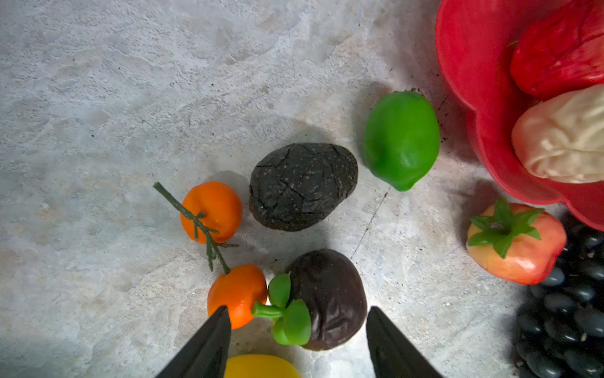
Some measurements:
Tell me where the dark wrinkled avocado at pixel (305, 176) is, measured from the fingertips: x, y, z in cm, camera axes x right, y down, z forward. Answer: 0.5, -6.0, 2.9
